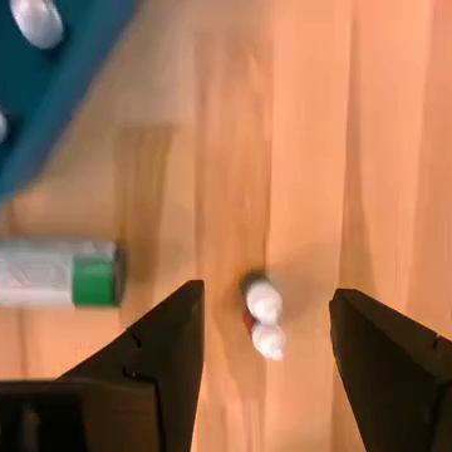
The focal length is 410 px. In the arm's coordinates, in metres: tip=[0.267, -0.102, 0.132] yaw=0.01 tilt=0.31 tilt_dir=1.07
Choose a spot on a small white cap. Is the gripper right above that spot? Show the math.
Small white cap: at (266, 333)
Where the gripper would land: (220, 245)
Offset right in the image ≈ 0.020 m
Offset up in the image ≈ -0.041 m
Image right, in the arm's axes = (cos(yaw), sin(yaw)) = (cos(0.01), sin(0.01)) = (1.000, 0.010)
Image up, in the arm's axes = (-sin(yaw), cos(yaw)) = (-0.010, 1.000)
Move = offset right × image right + offset up × image up = 0.020 × (1.000, 0.010) + (-0.041) × (-0.010, 1.000) = (0.020, -0.041) m
Goal = tip + move = (0.267, -0.102) + (0.020, -0.041) = (0.287, -0.143) m
Distance to move = √(0.020² + (-0.041)²) = 0.046 m
Lined up (within 0.02 m)? 0.046 ≥ 0.02, so no
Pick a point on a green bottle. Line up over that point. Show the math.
Green bottle: at (13, 274)
Where the gripper would land: (220, 245)
Offset right in the image ≈ -0.102 m
Offset up in the image ≈ -0.007 m
Image right, in the arm's axes = (cos(yaw), sin(yaw)) = (cos(0.01), sin(0.01)) = (1.000, 0.010)
Image up, in the arm's axes = (-sin(yaw), cos(yaw)) = (-0.010, 1.000)
Move = offset right × image right + offset up × image up = -0.102 × (1.000, 0.010) + (-0.007) × (-0.010, 1.000) = (-0.102, -0.008) m
Goal = tip + move = (0.267, -0.102) + (-0.102, -0.008) = (0.165, -0.110) m
Distance to move = √((-0.102)² + (-0.008)²) = 0.102 m
Lined up before the move (within 0.02 m)? 0.102 ≥ 0.02, so no
